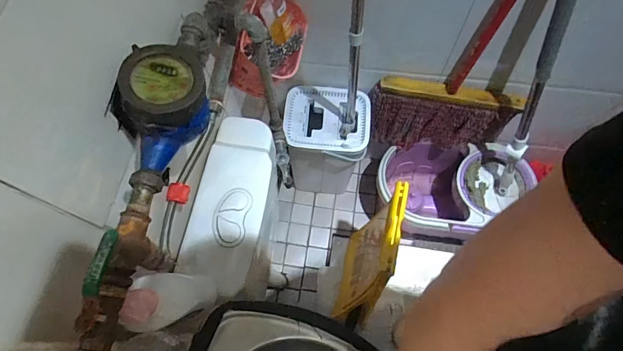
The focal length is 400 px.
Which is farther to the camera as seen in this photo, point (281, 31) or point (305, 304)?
point (305, 304)

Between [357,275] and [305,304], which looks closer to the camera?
[357,275]

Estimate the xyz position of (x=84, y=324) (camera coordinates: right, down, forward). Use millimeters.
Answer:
(-187, 122, 325)

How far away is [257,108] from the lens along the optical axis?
3.157 feet

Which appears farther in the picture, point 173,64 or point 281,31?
point 281,31

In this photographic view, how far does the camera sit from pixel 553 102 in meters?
0.957

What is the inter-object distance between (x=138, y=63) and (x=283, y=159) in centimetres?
43.4

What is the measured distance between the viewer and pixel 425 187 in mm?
1499

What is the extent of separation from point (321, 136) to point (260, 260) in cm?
53.5

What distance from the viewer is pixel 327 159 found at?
44.29 inches

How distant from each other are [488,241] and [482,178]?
3.162 ft

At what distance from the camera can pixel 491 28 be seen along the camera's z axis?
0.775m

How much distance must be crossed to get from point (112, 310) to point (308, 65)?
31.97 inches

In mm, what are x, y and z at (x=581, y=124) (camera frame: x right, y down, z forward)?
(701, -132, 1028)

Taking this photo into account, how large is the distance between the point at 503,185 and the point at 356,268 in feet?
1.625

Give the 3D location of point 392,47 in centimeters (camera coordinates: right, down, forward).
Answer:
(19.6, -31.2, 96.1)

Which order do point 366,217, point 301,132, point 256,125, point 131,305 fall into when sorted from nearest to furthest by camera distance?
1. point 131,305
2. point 256,125
3. point 301,132
4. point 366,217

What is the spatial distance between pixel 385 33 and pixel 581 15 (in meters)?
0.375

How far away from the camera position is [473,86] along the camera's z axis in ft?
3.147

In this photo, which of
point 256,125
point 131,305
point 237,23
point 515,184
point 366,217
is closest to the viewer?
point 131,305

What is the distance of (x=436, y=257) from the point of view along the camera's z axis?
4.546 feet

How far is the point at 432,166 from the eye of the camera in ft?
4.591

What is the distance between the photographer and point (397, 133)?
1185 millimetres
